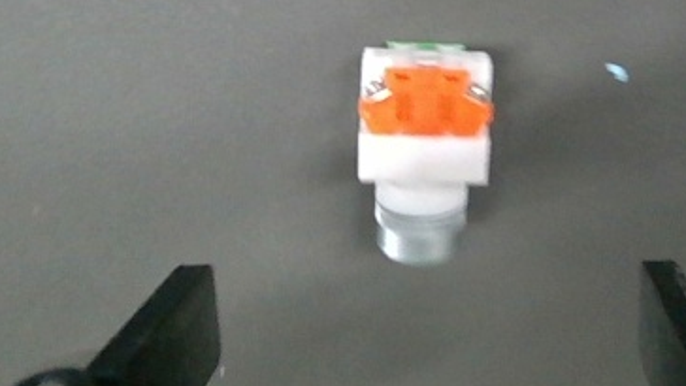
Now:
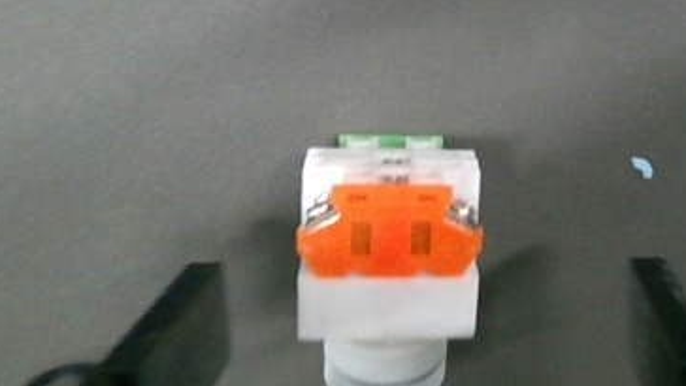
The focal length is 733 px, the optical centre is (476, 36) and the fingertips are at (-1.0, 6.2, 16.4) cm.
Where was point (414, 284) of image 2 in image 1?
[442, 142]
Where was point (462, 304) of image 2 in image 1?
[478, 158]
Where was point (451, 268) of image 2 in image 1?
[470, 131]
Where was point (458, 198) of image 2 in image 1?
[476, 81]
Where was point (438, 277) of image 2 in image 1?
[460, 137]
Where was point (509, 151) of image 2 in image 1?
[515, 56]
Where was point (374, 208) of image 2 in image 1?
[413, 85]
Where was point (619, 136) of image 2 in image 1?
[598, 48]
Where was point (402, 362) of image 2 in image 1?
[432, 201]
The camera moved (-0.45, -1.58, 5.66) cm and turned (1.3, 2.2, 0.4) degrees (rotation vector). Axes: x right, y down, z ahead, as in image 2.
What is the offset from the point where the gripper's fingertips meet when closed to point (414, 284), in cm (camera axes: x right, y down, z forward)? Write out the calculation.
In image 1: (442, 142)
Lens distortion: small
With the camera's turn undone = (442, 142) rotated by (-1.3, -2.2, -0.4) degrees = (414, 160)
Shift in y = 160 - 284 = -124 px
Pixels from centre = 160 - 36 = 124 px
Depth = (focal length · move down - pixels from centre · move ahead) / shift = (733 · (-1.58) - 124 · 5.66) / (-124) = (-1158.14 - 701.84) / (-124) = -1859.98 / (-124) = 15.0 cm
Right of the camera = (x - centre x) · depth / focal length = (414 - 476) · 15.0 / 733 = -1.3 cm
Down from the camera = (y - centre y) · depth / focal length = (284 - 36) · 15.0 / 733 = 5.1 cm
Offset = (right, down, depth) - fingertips = (-1.3, 5.1, 15.0) - (-1.0, 6.2, 16.4) = (-0.3, -1.1, -1.4) cm
Would the fingertips close on that exact spot? maybe
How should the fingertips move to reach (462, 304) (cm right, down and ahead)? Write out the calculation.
In image 1: (478, 158)
Lens distortion: small
With the camera's turn undone = (478, 158) rotated by (-1.3, -2.2, -0.4) degrees = (451, 175)
Shift in y = 175 - 304 = -129 px
Pixels from centre = 175 - 36 = 139 px
Depth = (focal length · move down - pixels from centre · move ahead) / shift = (733 · (-1.58) - 139 · 5.66) / (-129) = (-1158.14 - 786.74) / (-129) = -1944.88 / (-129) = 15.1 cm
Right of the camera = (x - centre x) · depth / focal length = (462 - 476) · 15.1 / 733 = -0.3 cm
Down from the camera = (y - centre y) · depth / focal length = (304 - 36) · 15.1 / 733 = 5.5 cm
Offset = (right, down, depth) - fingertips = (-0.3, 5.5, 15.1) - (-1.0, 6.2, 16.4) = (0.7, -0.7, -1.3) cm
Would the fingertips close on that exact spot? yes
